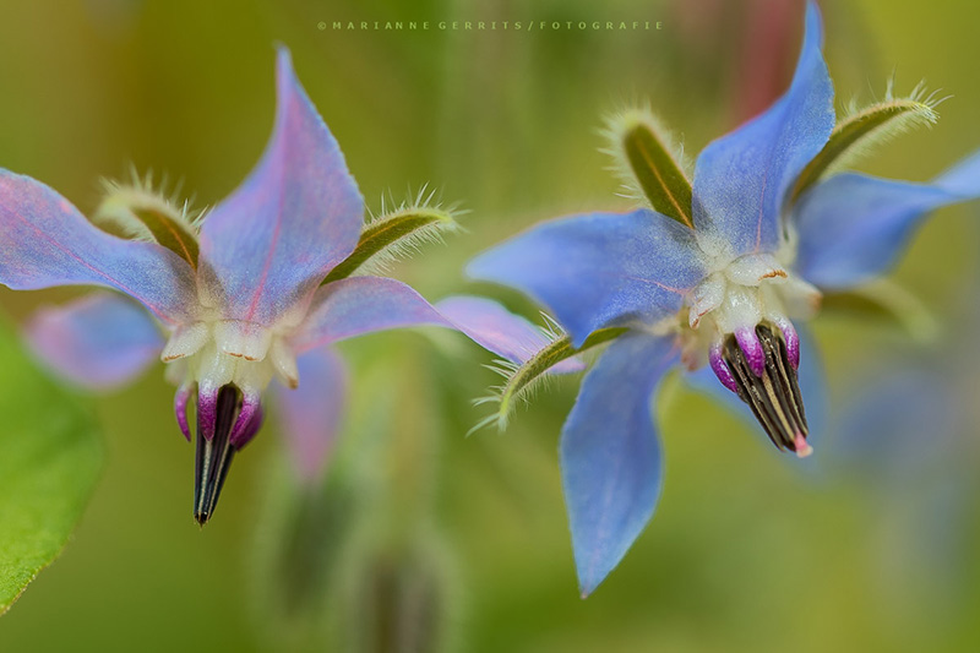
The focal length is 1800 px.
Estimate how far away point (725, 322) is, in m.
0.08
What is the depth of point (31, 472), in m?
0.08
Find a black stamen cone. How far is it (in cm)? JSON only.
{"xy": [214, 452], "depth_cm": 7.9}
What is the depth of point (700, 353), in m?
0.09
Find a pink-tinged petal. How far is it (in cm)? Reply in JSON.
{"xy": [282, 215], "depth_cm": 7.4}
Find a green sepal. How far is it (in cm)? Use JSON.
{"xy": [537, 373], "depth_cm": 7.7}
